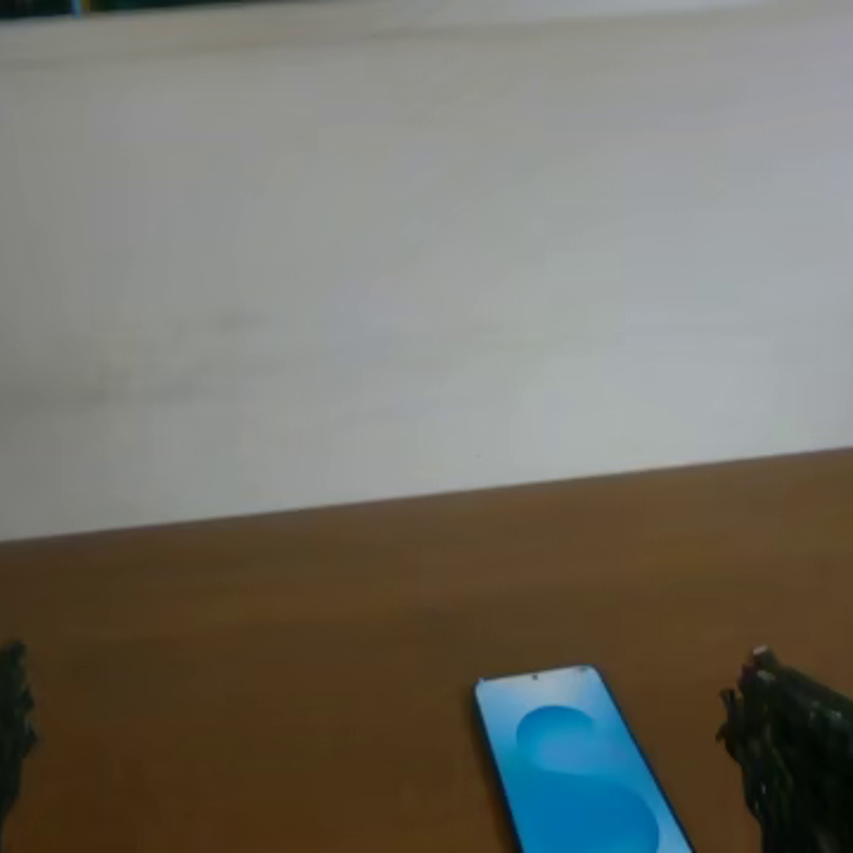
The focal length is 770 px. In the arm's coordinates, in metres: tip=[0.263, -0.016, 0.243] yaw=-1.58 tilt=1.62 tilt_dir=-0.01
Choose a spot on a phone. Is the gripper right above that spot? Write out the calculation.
Phone: pixel (586, 794)
Spot straight below the gripper: below the picture
Error right in the picture: about 0.072 m
Error up in the picture: about 0.197 m
Picture right, in the arm's axes = (cos(yaw), sin(yaw)) = (cos(-1.58), sin(-1.58)) = (-0.009, -1.000)
Picture up, in the arm's axes = (-sin(yaw), cos(yaw)) = (1.000, -0.009)
Move = error right * picture right + error up * picture up = 0.072 * (-0.009, -1.000) + 0.197 * (1.000, -0.009) = (0.196, -0.074) m
Target = tip + move = (0.263, -0.016) + (0.196, -0.074) = (0.459, -0.090) m
Length of the move = sqrt(0.196^2 + (-0.074)^2) = 0.210 m
Lined up (within 0.02 m)? 0.210 >= 0.02, so no
